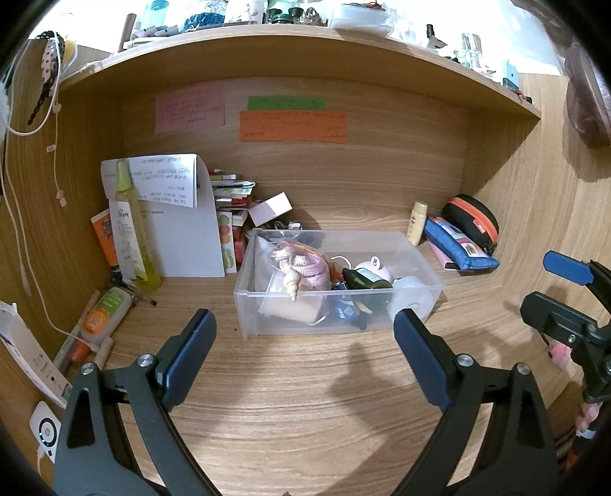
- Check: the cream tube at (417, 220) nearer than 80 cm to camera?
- yes
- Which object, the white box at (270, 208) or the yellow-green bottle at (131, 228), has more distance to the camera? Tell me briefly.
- Farther: the white box
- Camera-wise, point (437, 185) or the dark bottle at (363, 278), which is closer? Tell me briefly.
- The dark bottle at (363, 278) is the nearer one.
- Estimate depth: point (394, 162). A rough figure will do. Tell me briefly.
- Maybe 45 cm.
